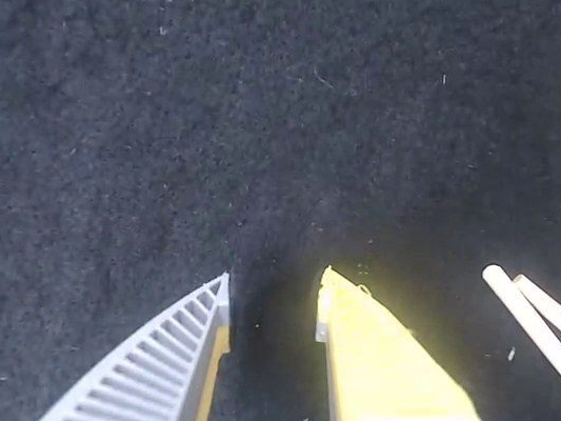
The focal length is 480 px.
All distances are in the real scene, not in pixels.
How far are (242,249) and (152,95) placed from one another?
51 millimetres

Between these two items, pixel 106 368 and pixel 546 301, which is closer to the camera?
pixel 106 368

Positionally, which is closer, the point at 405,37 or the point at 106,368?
the point at 106,368

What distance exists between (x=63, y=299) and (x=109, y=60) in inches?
2.67

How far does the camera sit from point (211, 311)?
111 mm

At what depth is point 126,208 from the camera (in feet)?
0.443

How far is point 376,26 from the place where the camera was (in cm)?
14.0

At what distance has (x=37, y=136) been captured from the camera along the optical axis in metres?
0.134

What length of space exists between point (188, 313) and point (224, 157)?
0.048 metres

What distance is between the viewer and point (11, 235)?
0.133m

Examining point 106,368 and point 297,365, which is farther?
point 297,365

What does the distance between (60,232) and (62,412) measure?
6.5 centimetres

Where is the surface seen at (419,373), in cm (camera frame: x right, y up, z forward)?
(2.7, -3.1, 9.1)

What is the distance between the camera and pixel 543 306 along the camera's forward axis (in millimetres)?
140

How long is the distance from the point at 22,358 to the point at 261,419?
0.068m

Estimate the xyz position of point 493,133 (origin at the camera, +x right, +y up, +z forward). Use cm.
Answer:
(6.2, 2.3, 14.1)

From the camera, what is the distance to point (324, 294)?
11.9cm

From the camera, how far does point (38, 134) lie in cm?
13.4

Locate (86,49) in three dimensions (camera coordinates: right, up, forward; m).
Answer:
(-0.054, 0.045, 0.136)

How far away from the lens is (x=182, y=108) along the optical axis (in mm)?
137
